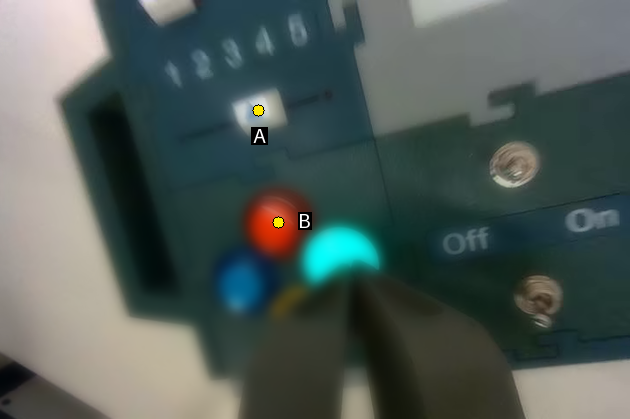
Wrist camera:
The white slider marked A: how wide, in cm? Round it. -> 2 cm.
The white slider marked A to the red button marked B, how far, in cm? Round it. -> 5 cm.
